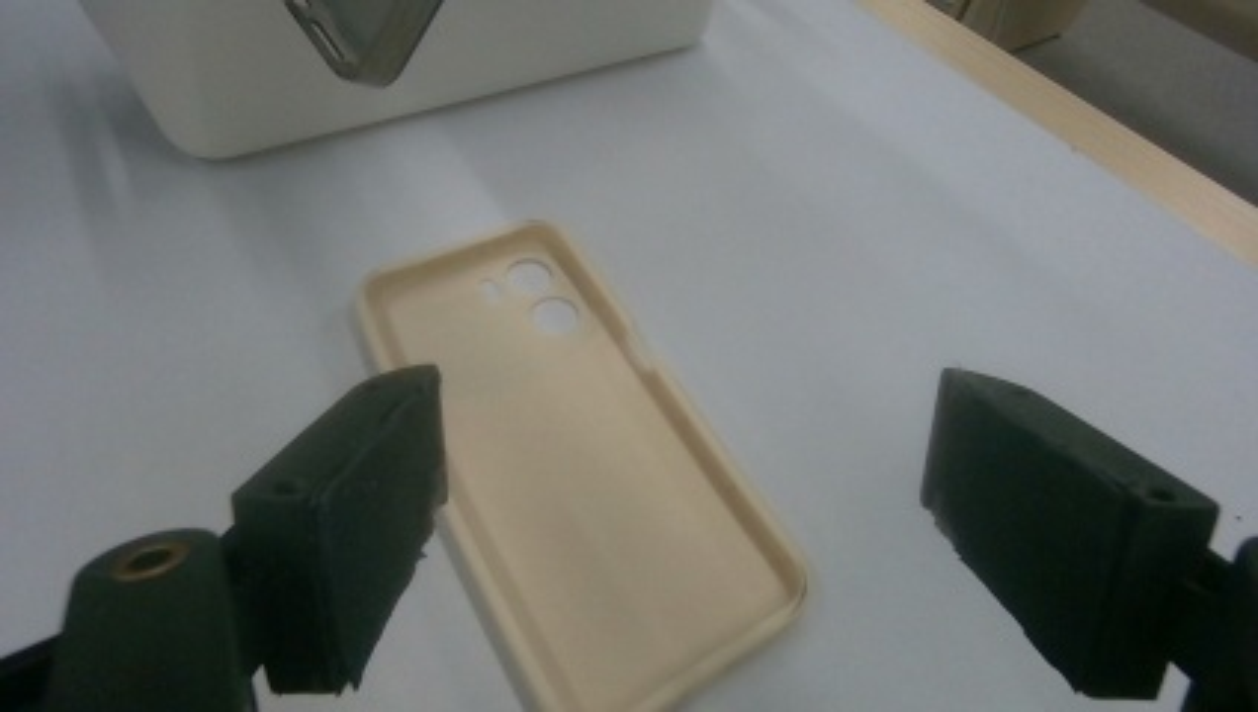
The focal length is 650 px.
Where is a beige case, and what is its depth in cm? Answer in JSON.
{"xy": [630, 565], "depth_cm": 18.6}
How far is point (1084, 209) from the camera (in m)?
0.30
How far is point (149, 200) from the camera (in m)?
0.25
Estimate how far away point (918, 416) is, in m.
0.23
